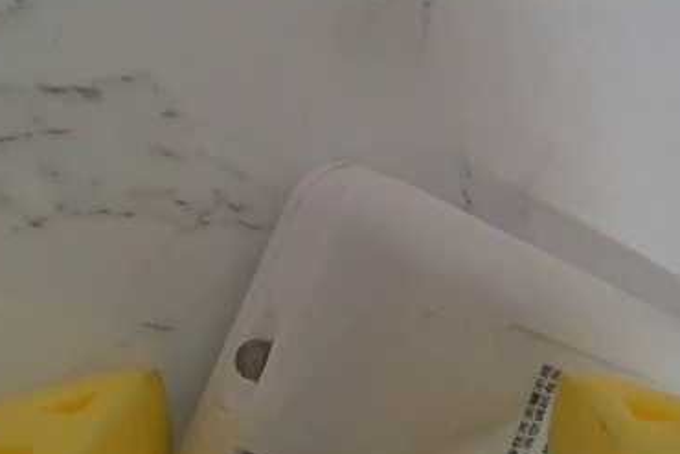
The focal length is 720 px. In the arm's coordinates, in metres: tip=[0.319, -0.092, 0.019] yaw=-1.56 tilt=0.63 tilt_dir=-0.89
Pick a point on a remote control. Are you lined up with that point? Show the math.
Remote control: pixel (394, 425)
Going straight down, the gripper lands at: (361, 406)
Offset right in the image ~ 0.000 m
Offset up in the image ~ 0.001 m
Image right, in the arm's axes = (cos(yaw), sin(yaw)) = (cos(-1.56), sin(-1.56)) = (0.011, -1.000)
Image up, in the arm's axes = (-sin(yaw), cos(yaw)) = (1.000, 0.011)
Move = offset right * image right + offset up * image up = 0.000 * (0.011, -1.000) + 0.001 * (1.000, 0.011) = (0.001, 0.000) m
Goal = tip + move = (0.319, -0.092) + (0.001, 0.000) = (0.320, -0.092) m
Length of the move = sqrt(0.001**2 + 0.000**2) = 0.001 m
Lined up (within 0.02 m)? 0.001 < 0.02, so yes
